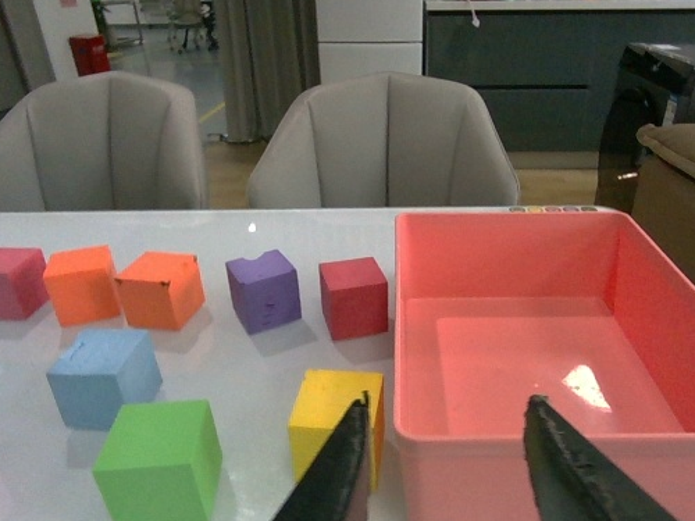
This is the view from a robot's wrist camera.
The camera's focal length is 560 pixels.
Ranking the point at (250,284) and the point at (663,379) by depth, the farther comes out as the point at (250,284).
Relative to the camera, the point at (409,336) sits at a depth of 57 cm.
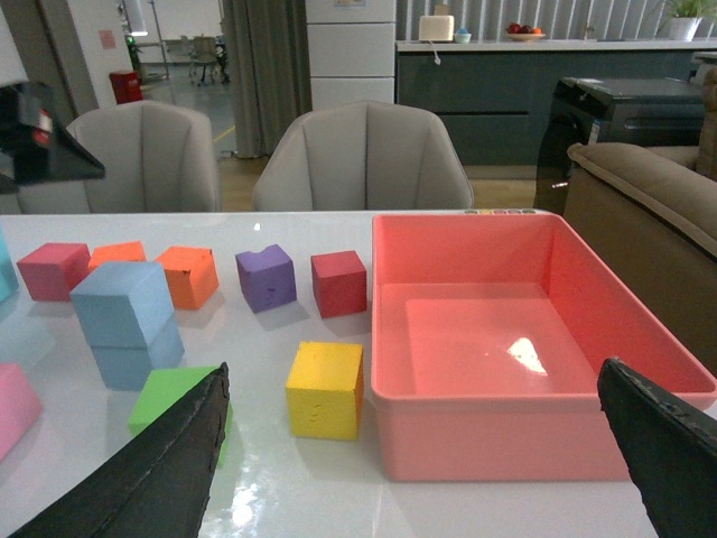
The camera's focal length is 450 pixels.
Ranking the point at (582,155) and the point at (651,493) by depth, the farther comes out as the point at (582,155).
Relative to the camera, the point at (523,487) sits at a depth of 37 cm.
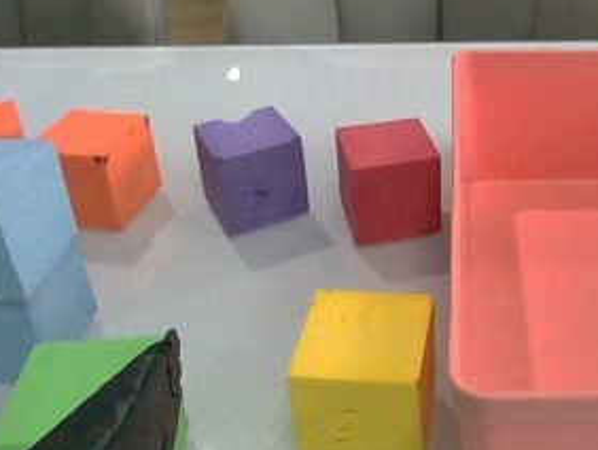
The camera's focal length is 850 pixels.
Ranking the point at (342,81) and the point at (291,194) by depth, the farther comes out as the point at (342,81).
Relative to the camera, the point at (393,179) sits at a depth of 55 cm.
